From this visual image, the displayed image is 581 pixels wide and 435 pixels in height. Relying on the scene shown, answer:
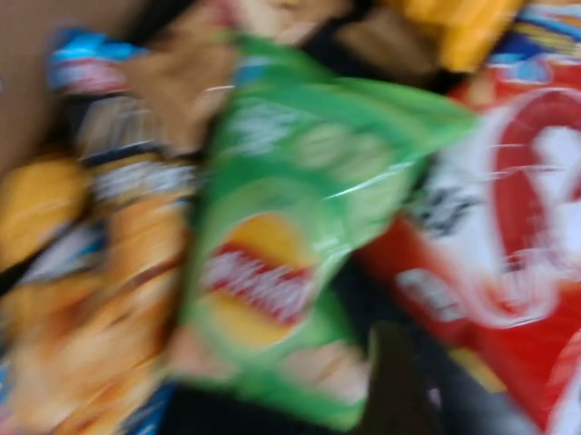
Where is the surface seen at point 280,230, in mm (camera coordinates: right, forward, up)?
(-3, 253, -3)

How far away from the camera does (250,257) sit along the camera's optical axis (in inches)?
10.13

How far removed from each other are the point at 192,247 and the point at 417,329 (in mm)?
126

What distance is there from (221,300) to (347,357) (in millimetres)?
67

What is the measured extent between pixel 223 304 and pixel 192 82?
0.388 ft

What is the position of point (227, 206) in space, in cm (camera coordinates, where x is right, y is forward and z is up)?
(-2.9, 26.4, 0.9)

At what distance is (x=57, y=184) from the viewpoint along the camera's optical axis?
295 mm

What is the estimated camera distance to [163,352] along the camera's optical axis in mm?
291

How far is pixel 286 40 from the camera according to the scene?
31.5cm

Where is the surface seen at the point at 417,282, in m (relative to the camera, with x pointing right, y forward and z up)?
(0.066, 0.278, -0.029)

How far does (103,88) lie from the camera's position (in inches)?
11.22

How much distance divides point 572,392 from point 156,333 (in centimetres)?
20.3

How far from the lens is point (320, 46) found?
1.071 ft

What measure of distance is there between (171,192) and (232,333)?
8.0 cm

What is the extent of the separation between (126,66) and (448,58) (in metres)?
0.17

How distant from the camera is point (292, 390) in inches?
10.60

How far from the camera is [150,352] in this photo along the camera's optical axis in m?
0.29

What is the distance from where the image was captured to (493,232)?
0.26 metres
